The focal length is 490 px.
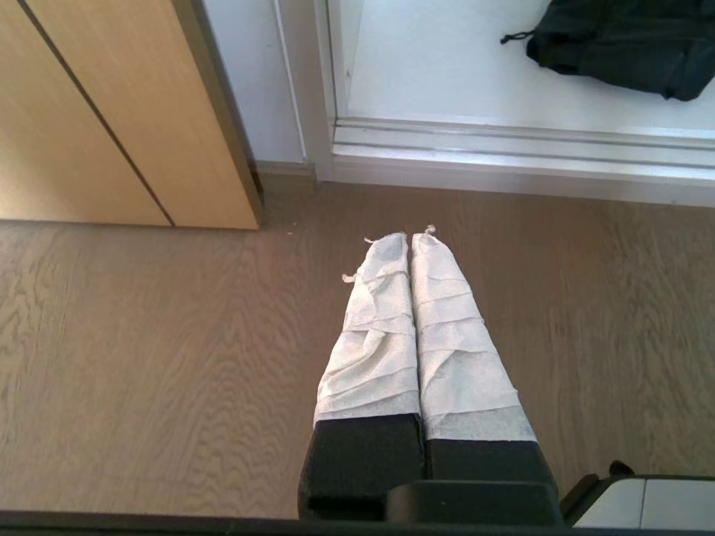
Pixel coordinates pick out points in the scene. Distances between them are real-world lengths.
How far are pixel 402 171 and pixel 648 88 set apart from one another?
471 millimetres

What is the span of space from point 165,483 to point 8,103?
0.548 meters

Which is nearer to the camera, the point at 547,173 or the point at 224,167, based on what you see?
the point at 224,167

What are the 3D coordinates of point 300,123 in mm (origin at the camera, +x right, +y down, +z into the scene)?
(-92, -235, 791)

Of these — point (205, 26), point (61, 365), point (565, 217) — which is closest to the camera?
point (205, 26)

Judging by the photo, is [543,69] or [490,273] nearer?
[490,273]

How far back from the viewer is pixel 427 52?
39.53 inches

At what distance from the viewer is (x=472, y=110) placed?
931mm

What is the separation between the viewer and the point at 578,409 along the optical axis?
737mm

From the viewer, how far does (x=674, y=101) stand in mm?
936

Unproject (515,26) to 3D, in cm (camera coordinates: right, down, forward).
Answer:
(33.4, -51.3, 103.4)

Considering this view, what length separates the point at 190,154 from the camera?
2.218 feet

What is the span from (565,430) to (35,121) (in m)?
0.857

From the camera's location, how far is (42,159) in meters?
0.708

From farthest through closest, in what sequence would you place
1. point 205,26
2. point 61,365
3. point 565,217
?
point 565,217 > point 61,365 > point 205,26

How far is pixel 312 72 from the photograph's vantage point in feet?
2.297

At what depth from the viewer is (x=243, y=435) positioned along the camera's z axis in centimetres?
72.3

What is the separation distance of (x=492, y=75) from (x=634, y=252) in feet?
1.428

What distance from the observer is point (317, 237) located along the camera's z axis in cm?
88.2

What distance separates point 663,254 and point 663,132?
0.771 ft

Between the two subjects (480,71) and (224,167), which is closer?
(224,167)

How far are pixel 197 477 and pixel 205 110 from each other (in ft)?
1.667

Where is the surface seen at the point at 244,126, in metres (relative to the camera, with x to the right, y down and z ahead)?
(-0.183, -0.230, 0.790)
